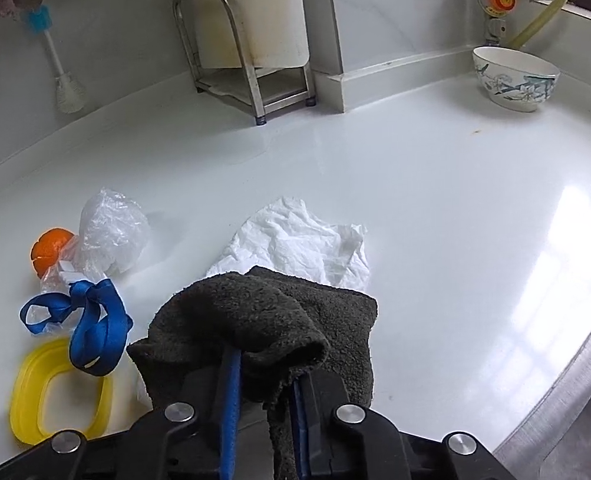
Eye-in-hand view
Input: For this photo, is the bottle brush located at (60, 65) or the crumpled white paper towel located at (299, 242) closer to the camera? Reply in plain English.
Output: Between the bottle brush located at (60, 65) and the crumpled white paper towel located at (299, 242), the lens is nearest to the crumpled white paper towel.
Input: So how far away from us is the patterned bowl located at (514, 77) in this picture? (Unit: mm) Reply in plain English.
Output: Along the camera's viewing axis, the patterned bowl located at (514, 77) is 323 millimeters out.
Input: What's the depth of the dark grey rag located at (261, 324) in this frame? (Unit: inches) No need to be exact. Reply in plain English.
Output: From where the picture was taken, the dark grey rag located at (261, 324) is about 4 inches away.
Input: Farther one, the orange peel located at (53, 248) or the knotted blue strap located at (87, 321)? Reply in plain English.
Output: Of the orange peel located at (53, 248) and the knotted blue strap located at (87, 321), the one sitting further away is the orange peel.
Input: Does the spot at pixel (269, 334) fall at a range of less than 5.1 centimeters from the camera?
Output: no
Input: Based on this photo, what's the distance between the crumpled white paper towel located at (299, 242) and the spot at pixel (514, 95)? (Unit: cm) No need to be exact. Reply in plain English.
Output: The distance from the crumpled white paper towel located at (299, 242) to the spot at pixel (514, 95) is 33 centimeters.
